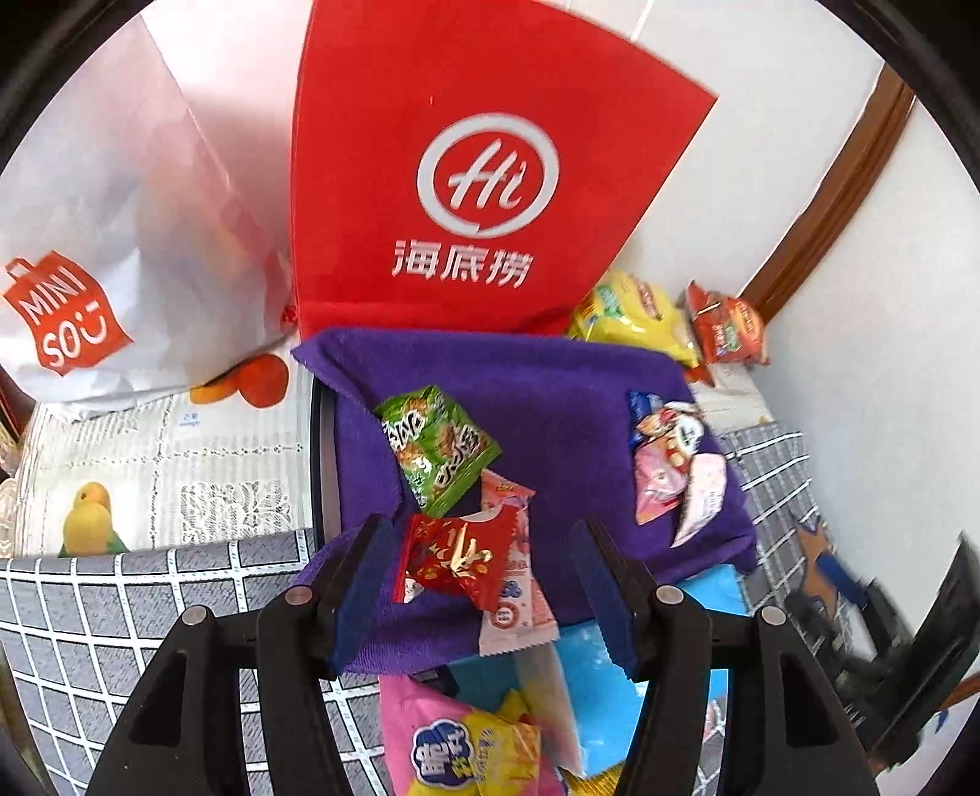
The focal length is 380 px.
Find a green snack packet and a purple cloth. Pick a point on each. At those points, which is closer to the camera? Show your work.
Green snack packet: at (440, 452), depth: about 21.5 cm
Purple cloth: at (549, 399), depth: about 30.7 cm
Depths: 21.5 < 30.7
Closer to the camera: green snack packet
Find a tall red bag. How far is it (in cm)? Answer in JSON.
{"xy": [481, 153], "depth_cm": 16.8}
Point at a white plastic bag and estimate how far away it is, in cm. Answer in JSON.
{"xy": [188, 299], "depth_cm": 16.1}
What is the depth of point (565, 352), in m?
0.310
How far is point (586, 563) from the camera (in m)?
0.097
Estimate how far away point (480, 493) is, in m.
0.245
